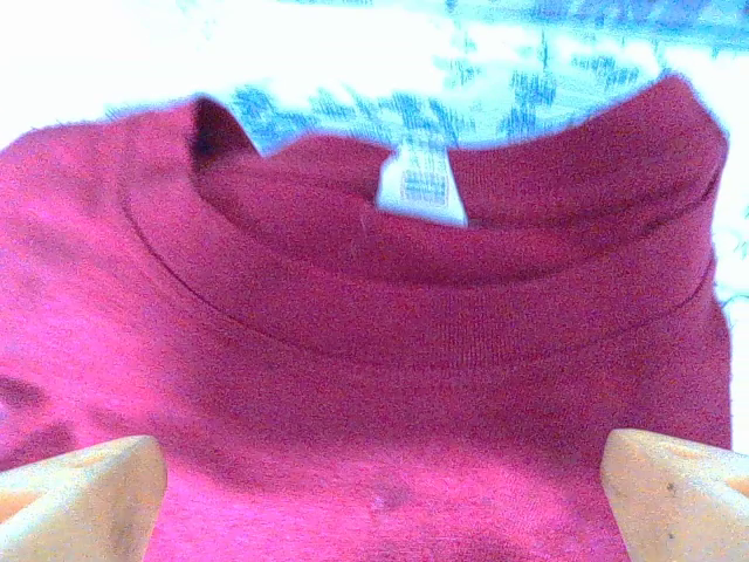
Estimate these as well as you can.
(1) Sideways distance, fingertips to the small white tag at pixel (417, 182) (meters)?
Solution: 0.013 m to the right.
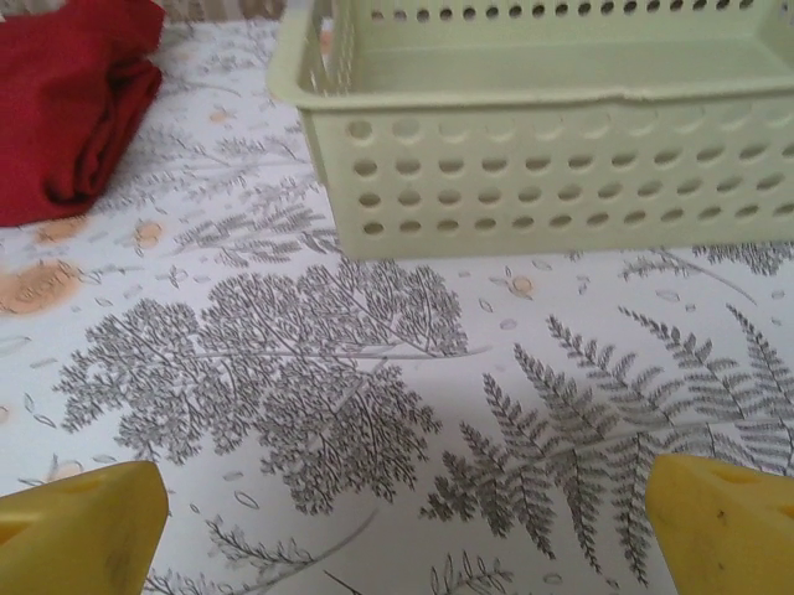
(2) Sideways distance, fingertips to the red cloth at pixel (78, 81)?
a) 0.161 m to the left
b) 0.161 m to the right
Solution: a
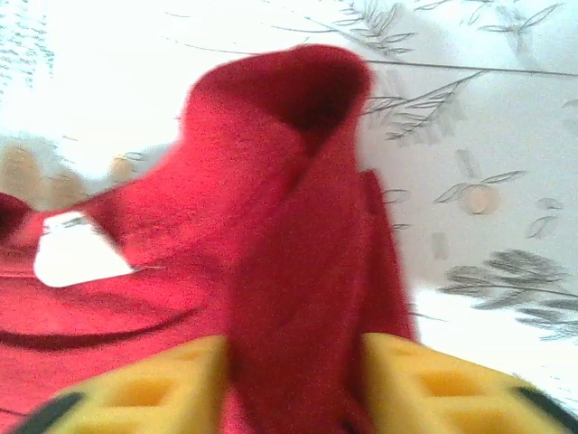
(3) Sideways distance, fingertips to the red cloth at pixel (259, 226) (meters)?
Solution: 0.012 m to the left.
